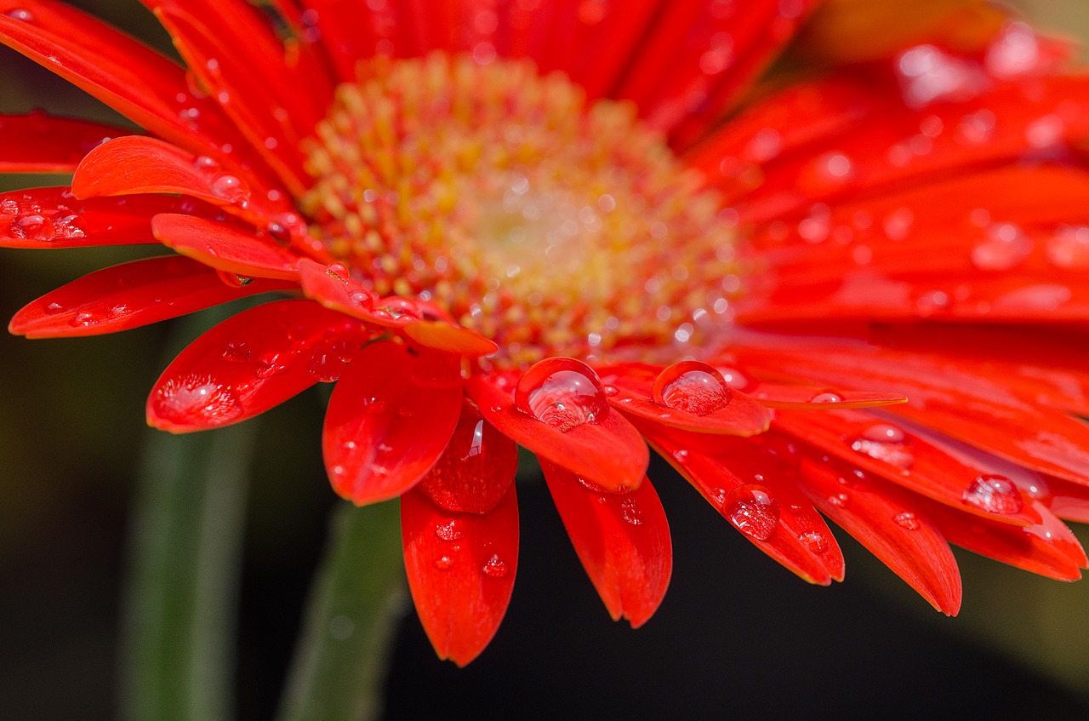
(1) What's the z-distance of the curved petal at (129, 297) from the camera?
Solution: around 8.1 centimetres
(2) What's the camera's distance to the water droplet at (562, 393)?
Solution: around 8.3 centimetres
